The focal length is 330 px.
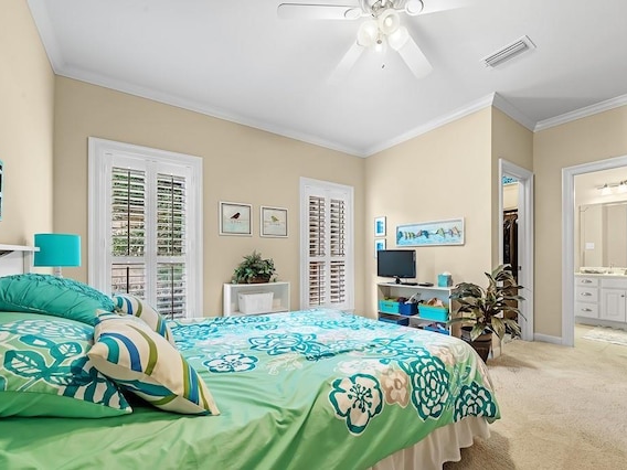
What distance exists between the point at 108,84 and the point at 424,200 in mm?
3722

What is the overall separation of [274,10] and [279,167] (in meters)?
2.16

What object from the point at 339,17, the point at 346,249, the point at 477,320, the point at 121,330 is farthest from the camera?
the point at 346,249

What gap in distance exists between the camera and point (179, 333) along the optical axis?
2.14m

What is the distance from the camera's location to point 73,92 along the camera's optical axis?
3.13m

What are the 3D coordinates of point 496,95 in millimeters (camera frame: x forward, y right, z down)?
(3403, 1950, -1487)

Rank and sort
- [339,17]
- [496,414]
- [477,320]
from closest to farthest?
[496,414] → [339,17] → [477,320]

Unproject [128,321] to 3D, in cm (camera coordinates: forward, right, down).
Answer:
(119, -65, 31)

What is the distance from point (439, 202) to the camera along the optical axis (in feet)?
13.3

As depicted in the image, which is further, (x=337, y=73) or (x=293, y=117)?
(x=293, y=117)

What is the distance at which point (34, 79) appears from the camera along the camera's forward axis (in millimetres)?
2456

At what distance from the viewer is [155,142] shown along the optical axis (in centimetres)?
352

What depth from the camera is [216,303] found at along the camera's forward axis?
12.5 feet

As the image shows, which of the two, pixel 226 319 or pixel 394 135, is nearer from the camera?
pixel 226 319

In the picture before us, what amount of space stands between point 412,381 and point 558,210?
3.68 meters

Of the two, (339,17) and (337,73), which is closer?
(339,17)

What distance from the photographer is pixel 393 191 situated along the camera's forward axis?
475 cm

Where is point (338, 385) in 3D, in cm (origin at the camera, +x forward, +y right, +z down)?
(126, 10, 58)

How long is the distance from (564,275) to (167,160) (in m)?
4.74

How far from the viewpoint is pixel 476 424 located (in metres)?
1.75

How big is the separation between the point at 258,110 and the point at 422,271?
113 inches

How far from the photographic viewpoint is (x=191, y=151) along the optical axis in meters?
3.73

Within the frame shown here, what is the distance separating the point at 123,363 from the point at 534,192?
15.6 feet
